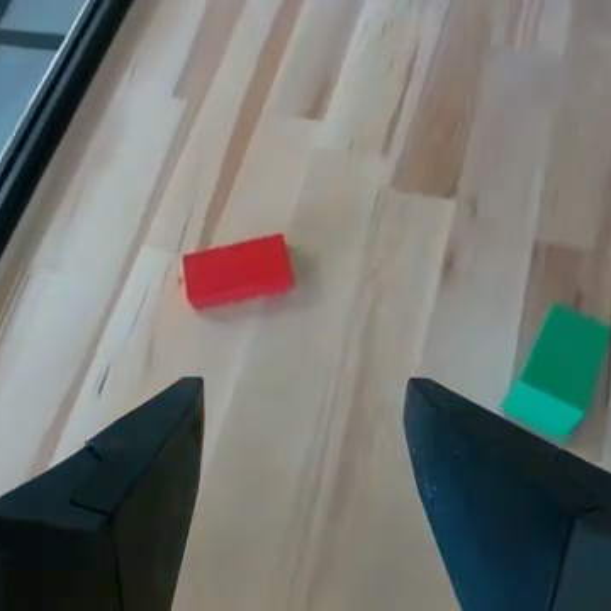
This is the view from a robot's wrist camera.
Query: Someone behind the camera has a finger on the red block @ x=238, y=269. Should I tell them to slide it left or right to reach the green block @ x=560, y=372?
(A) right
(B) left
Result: A
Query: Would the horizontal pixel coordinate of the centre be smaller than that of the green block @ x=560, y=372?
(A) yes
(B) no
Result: A
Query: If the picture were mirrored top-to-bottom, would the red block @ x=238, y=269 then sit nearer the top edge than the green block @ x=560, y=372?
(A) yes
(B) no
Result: B
